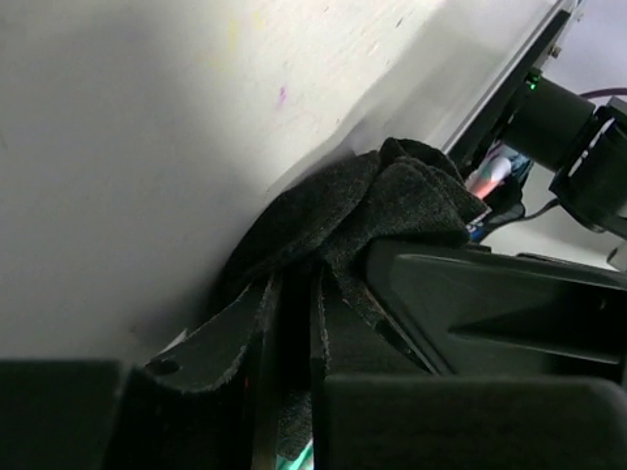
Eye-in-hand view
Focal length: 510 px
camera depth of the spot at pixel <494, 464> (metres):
0.030
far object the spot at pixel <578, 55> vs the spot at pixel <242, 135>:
spot at pixel <578, 55>
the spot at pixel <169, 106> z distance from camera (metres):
0.075
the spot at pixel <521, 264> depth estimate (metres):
0.147
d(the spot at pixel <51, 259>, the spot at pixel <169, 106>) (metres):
0.028
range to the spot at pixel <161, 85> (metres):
0.071
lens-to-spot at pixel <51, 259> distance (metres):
0.074
